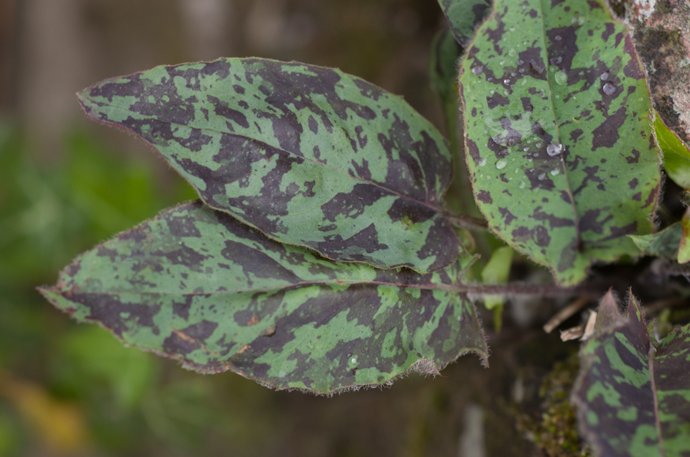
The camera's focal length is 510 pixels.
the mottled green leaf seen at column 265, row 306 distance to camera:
8.5 centimeters
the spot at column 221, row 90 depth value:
7.8 centimeters
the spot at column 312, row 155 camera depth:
8.3 centimeters
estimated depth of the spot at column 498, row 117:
8.1 centimeters
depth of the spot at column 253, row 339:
8.3 centimeters
